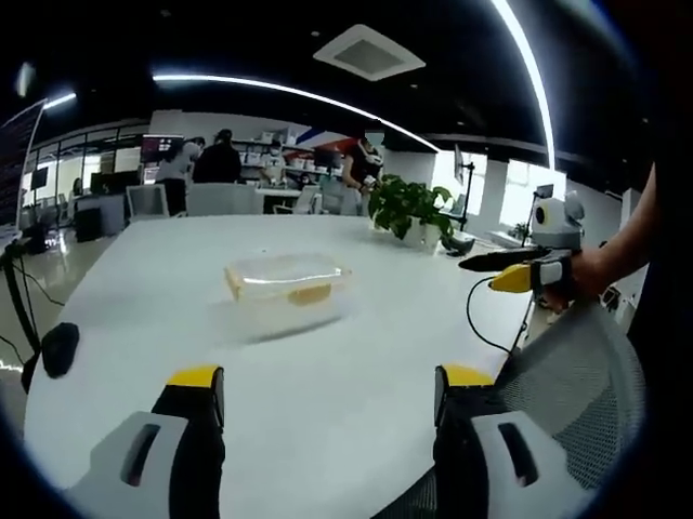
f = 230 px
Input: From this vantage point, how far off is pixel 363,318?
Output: 37 centimetres.
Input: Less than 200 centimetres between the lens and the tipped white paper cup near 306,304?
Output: I don't see the tipped white paper cup anywhere in the frame.
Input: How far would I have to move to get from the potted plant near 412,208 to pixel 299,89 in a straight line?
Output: 378 centimetres.
